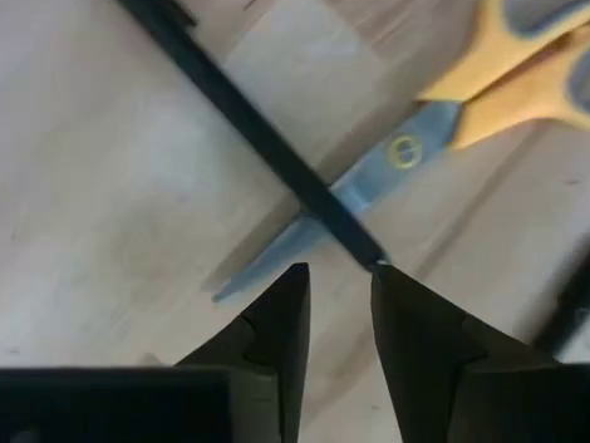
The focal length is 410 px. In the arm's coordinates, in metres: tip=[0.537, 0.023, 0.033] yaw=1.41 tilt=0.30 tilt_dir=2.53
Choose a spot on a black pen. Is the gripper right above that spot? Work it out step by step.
Black pen: pixel (245, 127)
Where the gripper would land: (327, 259)
Error right in the image ≈ -0.027 m
Error up in the image ≈ 0.044 m
Image right, in the arm's axes = (cos(yaw), sin(yaw)) = (cos(1.41), sin(1.41)) = (0.160, 0.987)
Image up, in the arm's axes = (-sin(yaw), cos(yaw)) = (-0.987, 0.160)
Move = error right × image right + error up × image up = -0.027 × (0.160, 0.987) + 0.044 × (-0.987, 0.160) = (-0.048, -0.020) m
Goal = tip + move = (0.537, 0.023) + (-0.048, -0.020) = (0.489, 0.003) m
Length of the move = √((-0.048)² + (-0.020)²) = 0.052 m
Lined up (within 0.02 m)? 0.052 ≥ 0.02, so no
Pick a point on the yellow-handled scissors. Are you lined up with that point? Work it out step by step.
Yellow-handled scissors: pixel (461, 111)
Where the gripper would land: (327, 259)
Error right in the image ≈ 0.045 m
Error up in the image ≈ 0.052 m
Image right, in the arm's axes = (cos(yaw), sin(yaw)) = (cos(1.41), sin(1.41)) = (0.160, 0.987)
Image up, in the arm's axes = (-sin(yaw), cos(yaw)) = (-0.987, 0.160)
Move = error right × image right + error up × image up = 0.045 × (0.160, 0.987) + 0.052 × (-0.987, 0.160) = (-0.044, 0.053) m
Goal = tip + move = (0.537, 0.023) + (-0.044, 0.053) = (0.493, 0.076) m
Length of the move = √((-0.044)² + 0.053²) = 0.069 m
Lined up (within 0.02 m)? 0.069 ≥ 0.02, so no
